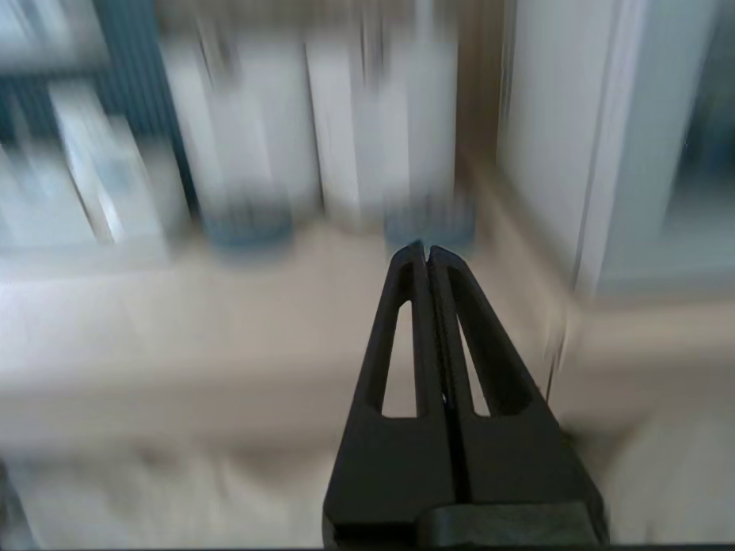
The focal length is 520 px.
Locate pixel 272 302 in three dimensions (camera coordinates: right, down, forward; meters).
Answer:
(-0.104, 0.029, 0.572)

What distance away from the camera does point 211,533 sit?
2.469 ft

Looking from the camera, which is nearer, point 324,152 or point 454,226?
point 454,226

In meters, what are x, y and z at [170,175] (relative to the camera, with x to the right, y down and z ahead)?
(-0.269, -0.138, 0.716)

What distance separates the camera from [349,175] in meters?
0.71

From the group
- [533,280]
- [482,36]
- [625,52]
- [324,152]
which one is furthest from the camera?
[482,36]

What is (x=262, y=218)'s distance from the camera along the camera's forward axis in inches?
25.96

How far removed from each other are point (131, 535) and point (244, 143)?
0.59m

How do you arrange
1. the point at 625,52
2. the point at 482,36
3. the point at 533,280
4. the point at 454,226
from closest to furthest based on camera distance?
1. the point at 625,52
2. the point at 533,280
3. the point at 454,226
4. the point at 482,36

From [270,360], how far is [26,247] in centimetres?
43.4

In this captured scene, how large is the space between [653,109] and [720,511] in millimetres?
614

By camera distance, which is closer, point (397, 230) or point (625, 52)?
point (625, 52)

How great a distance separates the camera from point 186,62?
654 mm

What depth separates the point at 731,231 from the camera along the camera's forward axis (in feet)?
1.68

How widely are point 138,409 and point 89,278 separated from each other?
221 millimetres

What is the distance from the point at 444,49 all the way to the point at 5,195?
589 millimetres

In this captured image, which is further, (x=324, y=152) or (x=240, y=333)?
(x=324, y=152)

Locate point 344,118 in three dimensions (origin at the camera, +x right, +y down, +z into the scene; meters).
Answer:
(-0.030, -0.204, 0.673)

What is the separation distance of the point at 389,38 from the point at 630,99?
0.973ft

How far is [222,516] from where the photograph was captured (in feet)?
2.43

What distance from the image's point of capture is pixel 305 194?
770 millimetres

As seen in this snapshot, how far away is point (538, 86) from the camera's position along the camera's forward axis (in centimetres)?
63.0

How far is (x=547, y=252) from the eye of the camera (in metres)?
0.62
